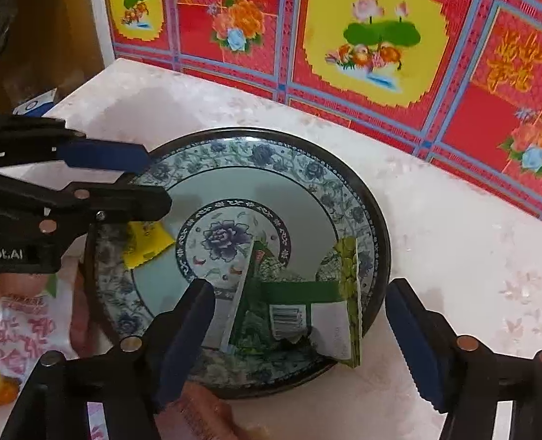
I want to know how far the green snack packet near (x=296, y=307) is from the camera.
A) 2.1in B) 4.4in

B

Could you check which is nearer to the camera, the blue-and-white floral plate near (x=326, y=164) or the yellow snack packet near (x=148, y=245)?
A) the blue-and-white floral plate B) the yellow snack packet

B

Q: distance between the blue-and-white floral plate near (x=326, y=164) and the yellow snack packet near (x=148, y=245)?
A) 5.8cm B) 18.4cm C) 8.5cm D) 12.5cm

D

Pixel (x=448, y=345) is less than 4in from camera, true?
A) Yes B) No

A

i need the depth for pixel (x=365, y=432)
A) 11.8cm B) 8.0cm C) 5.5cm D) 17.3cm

A

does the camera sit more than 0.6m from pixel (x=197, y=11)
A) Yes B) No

B

